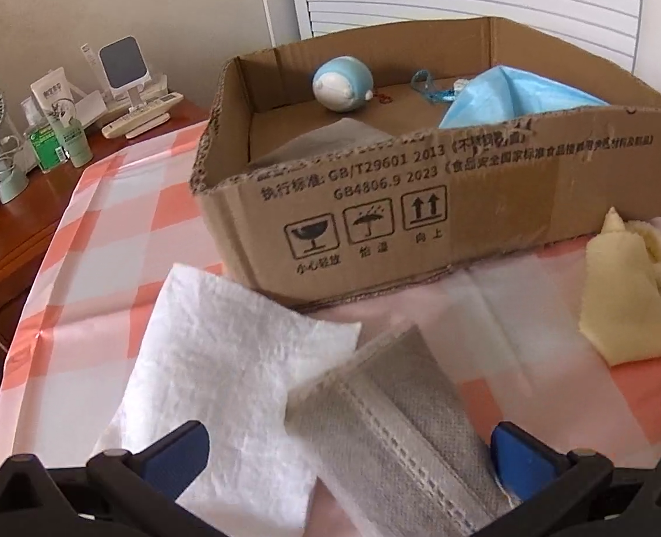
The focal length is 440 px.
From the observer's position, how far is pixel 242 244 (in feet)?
0.564

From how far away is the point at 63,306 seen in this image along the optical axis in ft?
0.783

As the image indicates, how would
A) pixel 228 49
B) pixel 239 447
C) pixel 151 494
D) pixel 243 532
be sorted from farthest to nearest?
pixel 228 49 → pixel 239 447 → pixel 243 532 → pixel 151 494

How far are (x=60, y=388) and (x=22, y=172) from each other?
57.3cm

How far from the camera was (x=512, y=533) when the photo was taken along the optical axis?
5.6 centimetres

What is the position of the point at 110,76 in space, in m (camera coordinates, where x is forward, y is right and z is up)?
(0.558, -0.333, 0.301)

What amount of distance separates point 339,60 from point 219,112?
0.416 ft

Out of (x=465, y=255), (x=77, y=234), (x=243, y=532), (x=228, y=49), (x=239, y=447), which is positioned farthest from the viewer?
(x=228, y=49)

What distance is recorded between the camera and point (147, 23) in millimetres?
724

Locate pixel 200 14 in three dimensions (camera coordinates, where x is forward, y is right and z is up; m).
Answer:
(0.776, -0.275, 0.542)

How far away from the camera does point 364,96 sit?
0.318 meters

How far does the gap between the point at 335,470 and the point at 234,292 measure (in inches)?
3.36

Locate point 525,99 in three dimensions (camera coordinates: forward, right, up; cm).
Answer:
(23.2, 11.5, 10.6)

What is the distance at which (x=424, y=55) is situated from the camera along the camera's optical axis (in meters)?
0.362

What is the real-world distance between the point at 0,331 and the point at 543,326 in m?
0.612

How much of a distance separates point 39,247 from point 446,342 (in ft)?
1.612

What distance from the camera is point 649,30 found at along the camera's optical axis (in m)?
0.293

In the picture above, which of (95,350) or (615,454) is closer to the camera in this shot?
(615,454)

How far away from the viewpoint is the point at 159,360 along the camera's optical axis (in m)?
0.167

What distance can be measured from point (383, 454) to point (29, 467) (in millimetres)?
106

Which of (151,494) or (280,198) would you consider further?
(280,198)

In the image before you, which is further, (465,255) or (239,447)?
(465,255)

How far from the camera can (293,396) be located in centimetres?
15.4
